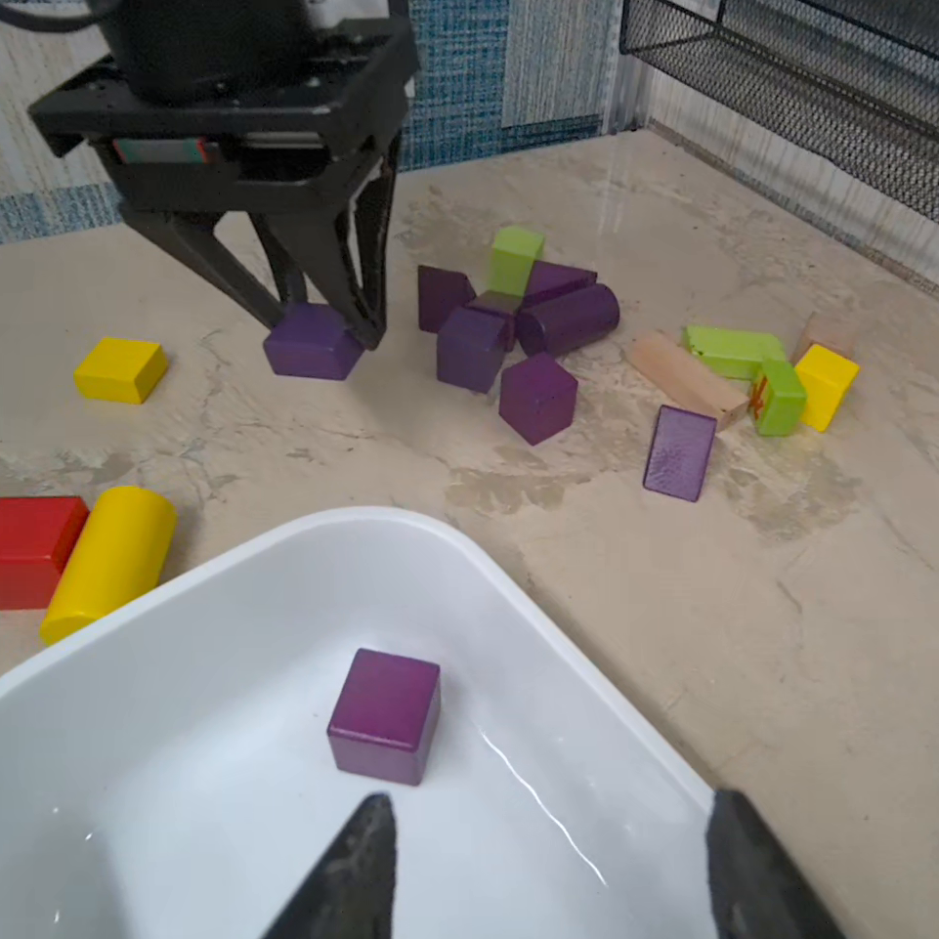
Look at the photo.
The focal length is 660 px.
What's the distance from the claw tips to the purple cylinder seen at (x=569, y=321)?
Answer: 320 mm
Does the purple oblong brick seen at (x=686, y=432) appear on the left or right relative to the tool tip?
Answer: right
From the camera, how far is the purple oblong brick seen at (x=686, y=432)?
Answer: 334 mm
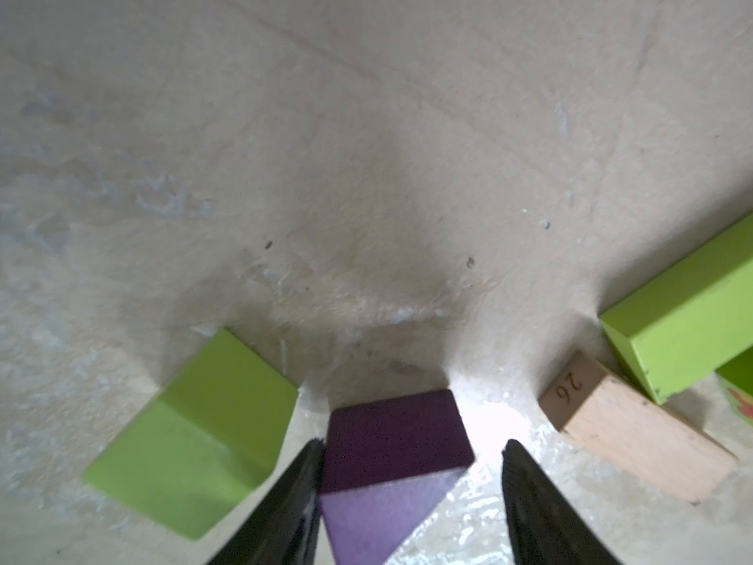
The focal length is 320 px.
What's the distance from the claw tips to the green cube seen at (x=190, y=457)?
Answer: 57 mm
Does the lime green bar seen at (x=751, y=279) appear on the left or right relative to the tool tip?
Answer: right
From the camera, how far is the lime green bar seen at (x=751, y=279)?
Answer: 91 mm
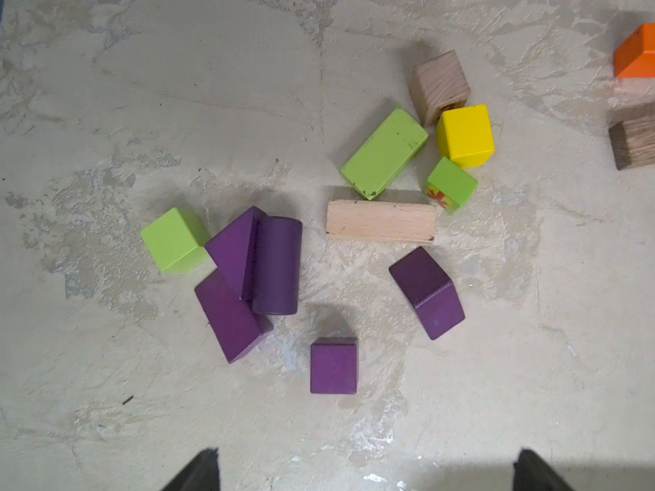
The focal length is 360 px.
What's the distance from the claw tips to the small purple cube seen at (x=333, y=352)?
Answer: 133 mm
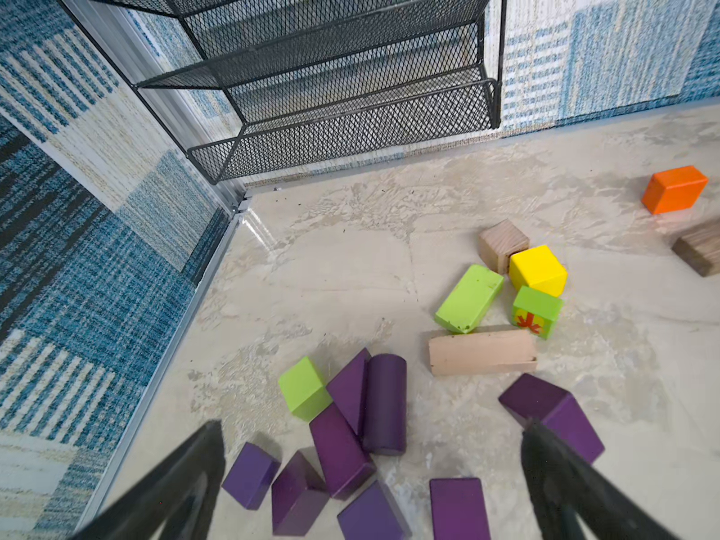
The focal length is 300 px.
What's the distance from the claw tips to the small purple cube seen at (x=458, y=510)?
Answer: 112 mm
